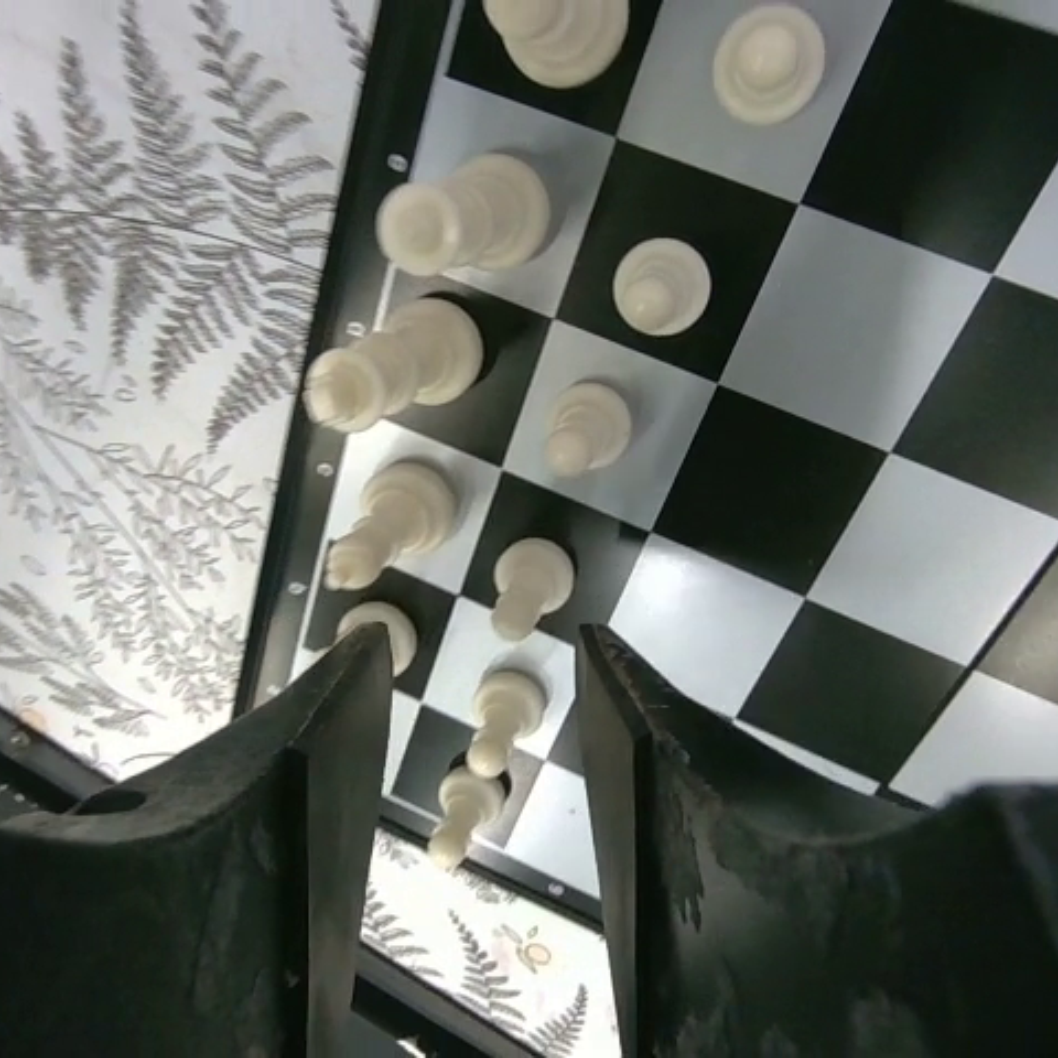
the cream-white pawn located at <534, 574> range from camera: 0.171 meters.
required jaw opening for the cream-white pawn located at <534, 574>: 0.015 meters.
